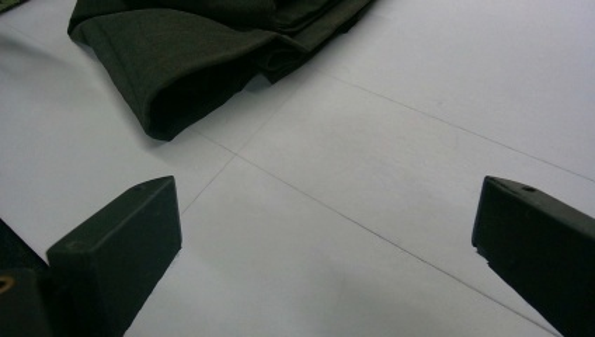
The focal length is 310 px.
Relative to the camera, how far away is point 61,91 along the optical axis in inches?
9.21

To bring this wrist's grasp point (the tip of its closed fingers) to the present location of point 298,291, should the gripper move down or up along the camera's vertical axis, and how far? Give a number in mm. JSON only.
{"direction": "down", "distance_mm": 54}

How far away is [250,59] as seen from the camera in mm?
205

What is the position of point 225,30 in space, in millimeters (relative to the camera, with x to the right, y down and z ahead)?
(-49, -95, 209)

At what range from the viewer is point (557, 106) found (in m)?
0.20

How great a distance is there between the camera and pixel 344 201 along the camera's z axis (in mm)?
173

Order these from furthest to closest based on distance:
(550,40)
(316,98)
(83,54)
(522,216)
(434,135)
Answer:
1. (83,54)
2. (550,40)
3. (316,98)
4. (434,135)
5. (522,216)

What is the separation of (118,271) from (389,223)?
0.437 ft

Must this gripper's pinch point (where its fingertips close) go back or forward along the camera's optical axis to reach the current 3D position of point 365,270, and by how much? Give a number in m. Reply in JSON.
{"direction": "forward", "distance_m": 0.040}

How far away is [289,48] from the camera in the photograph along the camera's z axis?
0.670 feet

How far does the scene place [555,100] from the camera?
205mm

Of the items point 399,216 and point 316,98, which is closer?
point 399,216

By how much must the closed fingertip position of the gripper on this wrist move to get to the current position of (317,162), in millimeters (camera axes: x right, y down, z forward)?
(4, -10, 75)

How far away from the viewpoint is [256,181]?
0.18 m

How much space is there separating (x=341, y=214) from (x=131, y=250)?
11.8cm

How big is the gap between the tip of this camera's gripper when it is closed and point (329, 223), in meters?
0.06

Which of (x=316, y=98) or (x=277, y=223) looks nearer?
(x=277, y=223)

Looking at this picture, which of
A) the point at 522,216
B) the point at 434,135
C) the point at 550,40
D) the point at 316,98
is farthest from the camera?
the point at 550,40

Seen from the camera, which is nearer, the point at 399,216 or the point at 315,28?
the point at 399,216

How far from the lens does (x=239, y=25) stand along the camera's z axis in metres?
0.22

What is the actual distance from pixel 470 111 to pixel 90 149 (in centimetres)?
25.6

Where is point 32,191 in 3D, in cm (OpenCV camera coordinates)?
(-16.3, 1.5, 18.7)

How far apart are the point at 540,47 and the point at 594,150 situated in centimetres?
9.8

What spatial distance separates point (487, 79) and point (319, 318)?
0.655 ft

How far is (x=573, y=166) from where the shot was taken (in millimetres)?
178

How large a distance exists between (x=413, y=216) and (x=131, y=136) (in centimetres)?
18.7

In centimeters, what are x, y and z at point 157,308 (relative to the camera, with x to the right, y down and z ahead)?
(-6.8, 6.8, 14.7)
